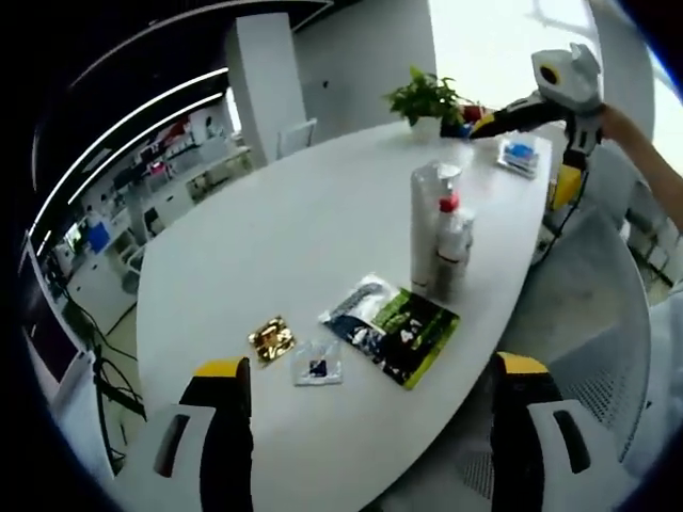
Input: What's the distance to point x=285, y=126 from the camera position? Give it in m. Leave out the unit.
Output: 2.225
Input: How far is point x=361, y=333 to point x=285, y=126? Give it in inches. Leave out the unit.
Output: 108.1
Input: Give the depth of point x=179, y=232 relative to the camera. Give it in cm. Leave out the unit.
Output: 65.8
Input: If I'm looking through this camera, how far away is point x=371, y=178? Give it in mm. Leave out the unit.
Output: 648
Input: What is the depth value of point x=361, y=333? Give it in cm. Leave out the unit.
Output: 28.1
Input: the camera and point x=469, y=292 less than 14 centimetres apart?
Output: No
